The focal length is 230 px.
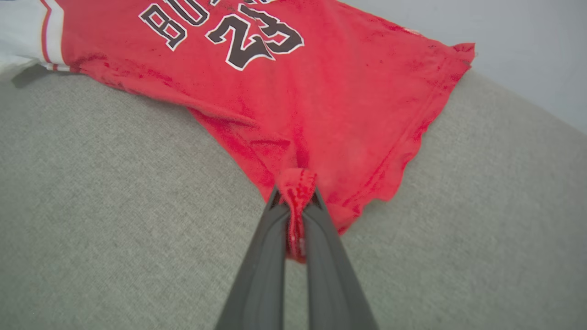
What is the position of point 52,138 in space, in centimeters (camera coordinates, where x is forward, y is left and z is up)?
(16.9, 19.0, 1.8)

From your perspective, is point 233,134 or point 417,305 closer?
point 417,305

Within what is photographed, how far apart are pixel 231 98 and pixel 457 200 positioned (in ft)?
0.638

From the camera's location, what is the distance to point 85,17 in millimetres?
215

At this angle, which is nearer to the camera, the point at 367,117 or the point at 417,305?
the point at 417,305

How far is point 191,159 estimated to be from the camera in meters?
0.164

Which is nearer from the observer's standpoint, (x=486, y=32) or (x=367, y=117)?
(x=367, y=117)

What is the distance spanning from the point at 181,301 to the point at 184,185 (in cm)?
7.2

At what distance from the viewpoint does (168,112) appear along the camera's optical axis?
0.182 metres

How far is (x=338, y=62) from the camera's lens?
216 mm

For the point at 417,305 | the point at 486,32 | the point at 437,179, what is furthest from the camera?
the point at 486,32

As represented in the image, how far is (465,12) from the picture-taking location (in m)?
0.357

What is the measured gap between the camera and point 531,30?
317 mm

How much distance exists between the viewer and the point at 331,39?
0.233 meters

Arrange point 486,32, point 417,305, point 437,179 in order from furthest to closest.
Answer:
point 486,32, point 437,179, point 417,305

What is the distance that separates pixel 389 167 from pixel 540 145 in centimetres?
17.2

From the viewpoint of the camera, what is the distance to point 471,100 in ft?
0.738

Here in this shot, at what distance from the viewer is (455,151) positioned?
0.188 metres

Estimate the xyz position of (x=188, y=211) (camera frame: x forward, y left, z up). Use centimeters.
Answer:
(14.9, 6.9, -3.4)

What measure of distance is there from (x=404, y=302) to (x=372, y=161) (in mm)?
96

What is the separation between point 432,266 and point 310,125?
12.9 centimetres

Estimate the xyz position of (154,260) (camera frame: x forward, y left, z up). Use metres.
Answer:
(0.137, 0.085, -0.062)

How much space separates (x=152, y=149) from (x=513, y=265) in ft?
0.892
